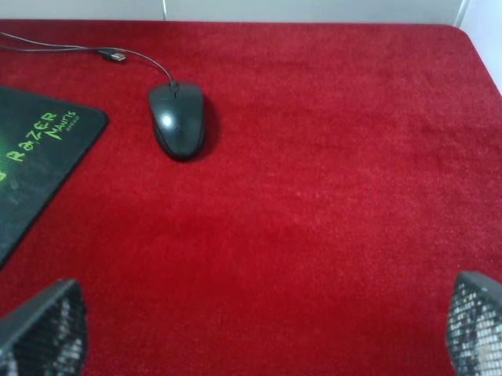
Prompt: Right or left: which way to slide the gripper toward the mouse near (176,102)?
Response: left

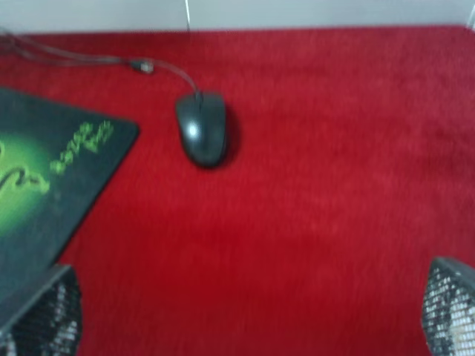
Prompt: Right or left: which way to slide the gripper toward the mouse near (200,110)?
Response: left

